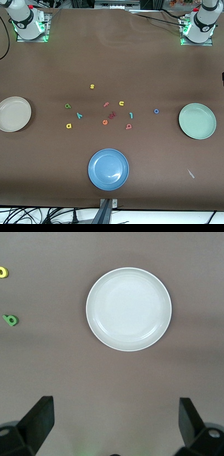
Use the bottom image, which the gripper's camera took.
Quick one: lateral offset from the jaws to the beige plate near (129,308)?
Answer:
0.8cm to the right
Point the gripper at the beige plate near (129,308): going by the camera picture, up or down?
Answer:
up
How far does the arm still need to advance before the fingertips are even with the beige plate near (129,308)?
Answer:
35.9cm
